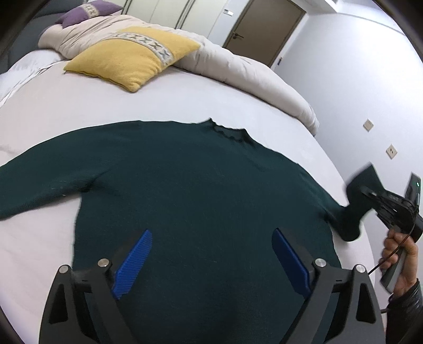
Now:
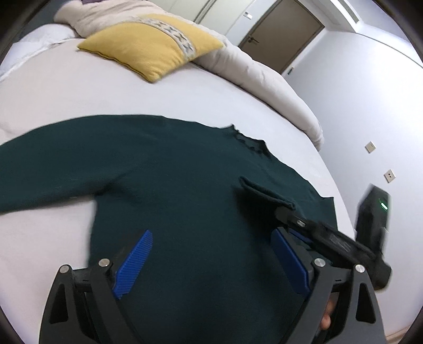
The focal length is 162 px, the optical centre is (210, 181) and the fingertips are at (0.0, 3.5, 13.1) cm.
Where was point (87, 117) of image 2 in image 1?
[72, 131]
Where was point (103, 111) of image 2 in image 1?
[87, 124]
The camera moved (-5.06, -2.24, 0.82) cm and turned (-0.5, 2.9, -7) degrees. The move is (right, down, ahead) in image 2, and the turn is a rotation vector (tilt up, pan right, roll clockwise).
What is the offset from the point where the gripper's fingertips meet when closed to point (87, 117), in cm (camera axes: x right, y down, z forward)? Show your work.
In image 1: (72, 131)
Lens distortion: too large to triangulate
Depth ≈ 18.4 cm
Right of the camera ≈ -19.3 cm
Down from the camera ≈ -10.0 cm
From the fingertips = (right, down, depth) - fingertips = (-19.3, -10.0, 18.4) - (0.0, 3.5, 13.1) = (-19.3, -13.5, 5.3) cm
Would closing now pinch that exact spot? no
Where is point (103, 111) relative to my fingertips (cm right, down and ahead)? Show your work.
In image 1: (87, 124)
Lens distortion: too large to triangulate
Depth ≈ 21.2 cm
Right of the camera ≈ -18.2 cm
Down from the camera ≈ -11.9 cm
From the fingertips = (right, down, depth) - fingertips = (-18.2, -11.9, 21.2) - (0.0, 3.5, 13.1) = (-18.2, -15.4, 8.1) cm
Would closing now pinch that exact spot? no
